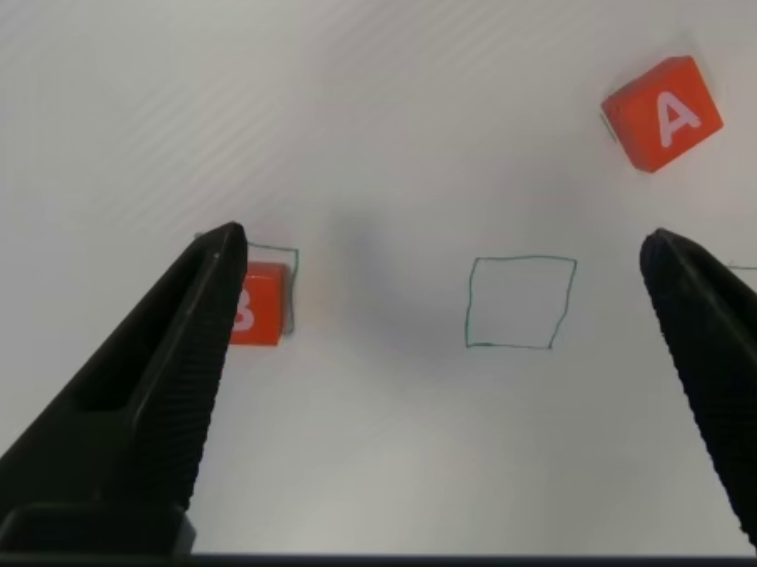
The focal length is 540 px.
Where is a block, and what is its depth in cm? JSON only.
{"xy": [662, 114], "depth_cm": 18.7}
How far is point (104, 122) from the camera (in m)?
0.191
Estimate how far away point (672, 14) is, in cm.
19.2
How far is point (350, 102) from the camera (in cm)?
19.4
